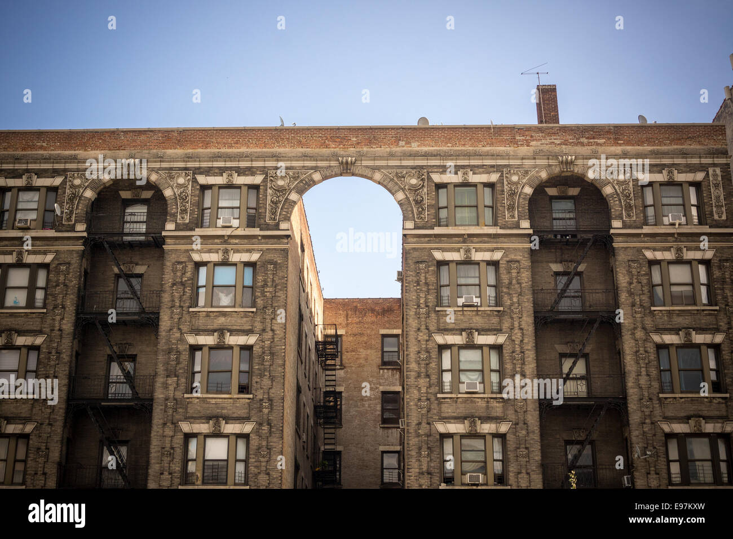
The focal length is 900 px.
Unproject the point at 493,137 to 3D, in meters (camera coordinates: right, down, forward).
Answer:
(5.68, -5.94, 40.19)

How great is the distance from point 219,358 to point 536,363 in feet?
44.0

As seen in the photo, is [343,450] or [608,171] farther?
[343,450]

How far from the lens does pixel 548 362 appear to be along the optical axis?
38750mm

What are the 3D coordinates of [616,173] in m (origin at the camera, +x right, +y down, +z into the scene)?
(11.07, -4.27, 39.72)

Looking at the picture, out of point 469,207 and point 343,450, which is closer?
point 469,207

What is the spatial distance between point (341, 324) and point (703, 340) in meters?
28.0

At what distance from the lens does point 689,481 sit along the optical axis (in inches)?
1398

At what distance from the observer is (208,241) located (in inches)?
1528

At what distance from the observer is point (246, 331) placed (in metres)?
37.6

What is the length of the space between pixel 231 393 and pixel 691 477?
18.8 metres

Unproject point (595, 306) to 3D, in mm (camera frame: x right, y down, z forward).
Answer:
(10049, 1644, 39250)

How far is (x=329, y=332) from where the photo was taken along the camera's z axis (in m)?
60.8

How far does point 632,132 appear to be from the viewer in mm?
40281

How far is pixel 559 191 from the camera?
4062 cm

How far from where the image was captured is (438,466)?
118 ft

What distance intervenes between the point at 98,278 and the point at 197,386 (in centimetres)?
745

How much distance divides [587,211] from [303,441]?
728 inches

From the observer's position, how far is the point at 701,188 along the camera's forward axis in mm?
39562

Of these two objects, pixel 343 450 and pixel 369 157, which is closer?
pixel 369 157
